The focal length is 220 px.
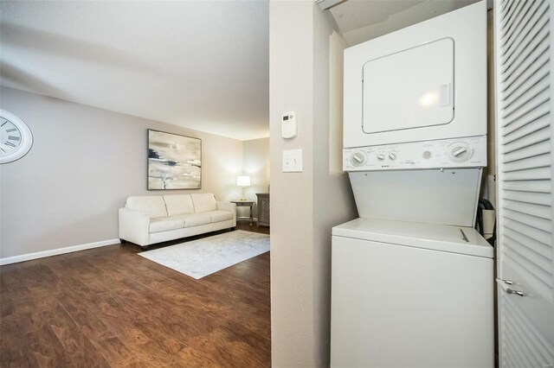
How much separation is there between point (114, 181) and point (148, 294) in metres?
2.62

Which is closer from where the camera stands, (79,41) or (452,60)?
(452,60)

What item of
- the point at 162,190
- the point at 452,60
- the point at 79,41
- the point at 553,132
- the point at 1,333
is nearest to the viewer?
the point at 553,132

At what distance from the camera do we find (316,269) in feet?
3.61

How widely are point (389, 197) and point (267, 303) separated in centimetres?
141

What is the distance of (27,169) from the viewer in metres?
3.02

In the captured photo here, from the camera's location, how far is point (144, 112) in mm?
3898

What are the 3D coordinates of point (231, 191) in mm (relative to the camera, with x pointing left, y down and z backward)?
(1276, 207, -6137)

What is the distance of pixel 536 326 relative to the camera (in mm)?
586

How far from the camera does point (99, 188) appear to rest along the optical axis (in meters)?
3.68

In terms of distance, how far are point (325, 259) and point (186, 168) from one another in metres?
4.39

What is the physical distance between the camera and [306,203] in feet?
3.52

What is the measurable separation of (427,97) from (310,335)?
1.28m

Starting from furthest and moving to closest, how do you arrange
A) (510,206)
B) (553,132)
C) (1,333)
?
1. (1,333)
2. (510,206)
3. (553,132)

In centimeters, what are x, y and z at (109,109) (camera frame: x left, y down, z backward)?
(286, -128, -373)

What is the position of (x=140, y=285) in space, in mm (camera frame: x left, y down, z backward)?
(1426, 1064, -2287)

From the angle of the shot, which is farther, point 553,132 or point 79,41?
point 79,41

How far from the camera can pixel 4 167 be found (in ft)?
9.39

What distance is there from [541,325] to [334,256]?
0.66m

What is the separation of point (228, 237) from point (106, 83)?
305 centimetres

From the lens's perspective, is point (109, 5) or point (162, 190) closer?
point (109, 5)

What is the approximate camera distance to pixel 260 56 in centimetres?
222

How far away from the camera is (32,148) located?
10.0ft
